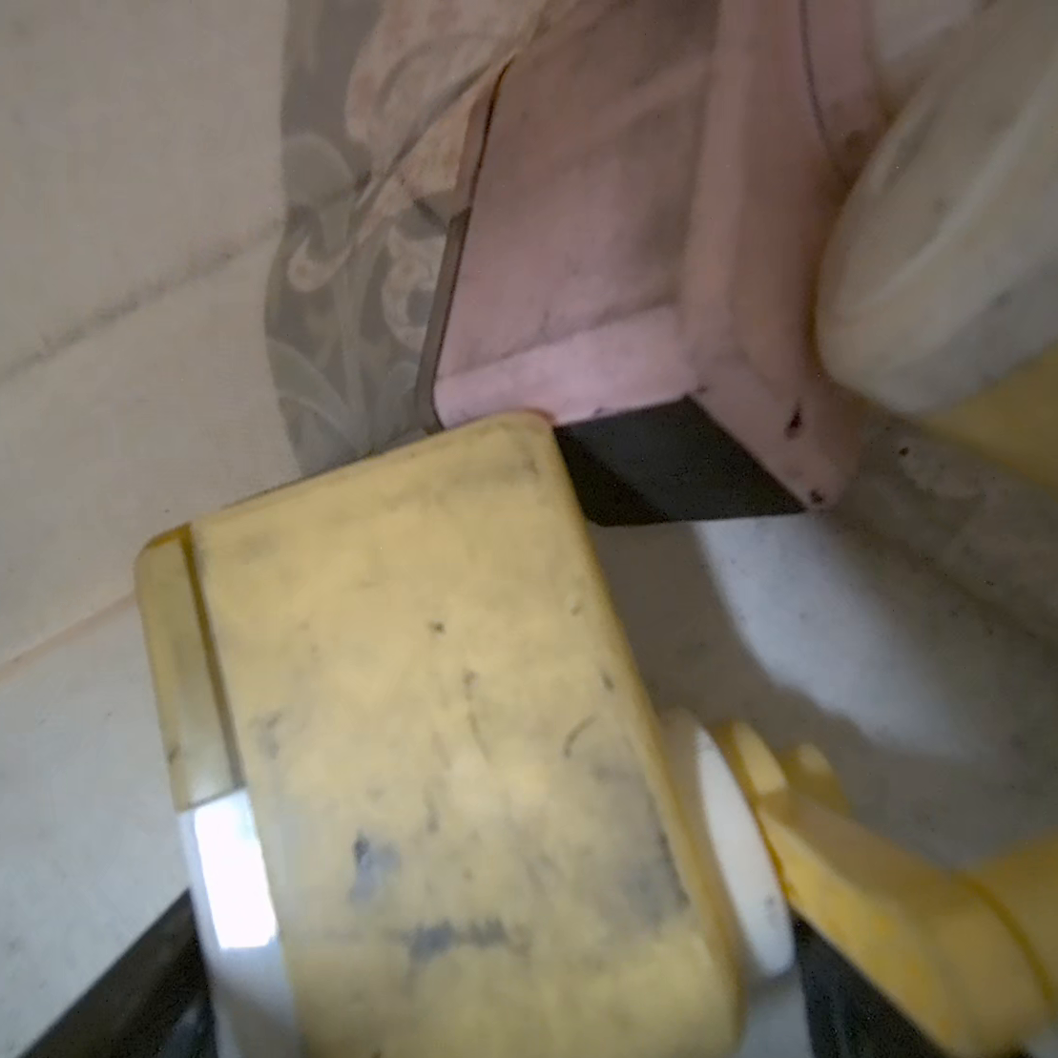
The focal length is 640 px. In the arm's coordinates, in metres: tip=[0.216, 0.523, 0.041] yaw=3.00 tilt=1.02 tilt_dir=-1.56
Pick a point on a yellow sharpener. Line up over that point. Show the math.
Yellow sharpener: pixel (508, 872)
Spot straight below the gripper: (506, 913)
Error right in the image: about 0.006 m
Error up in the image: about 0.003 m
Image right, in the arm's axes = (cos(yaw), sin(yaw)) = (cos(3.00), sin(3.00)) = (-0.990, 0.141)
Image up, in the arm's axes = (-sin(yaw), cos(yaw)) = (-0.141, -0.990)
Move = error right * image right + error up * image up = 0.006 * (-0.990, 0.141) + 0.003 * (-0.141, -0.990) = (-0.006, -0.002) m
Goal = tip + move = (0.216, 0.523) + (-0.006, -0.002) = (0.210, 0.521) m
Length of the move = sqrt((-0.006)^2 + (-0.002)^2) = 0.006 m
Lined up already (within 0.02 m)? 0.006 < 0.02, so yes
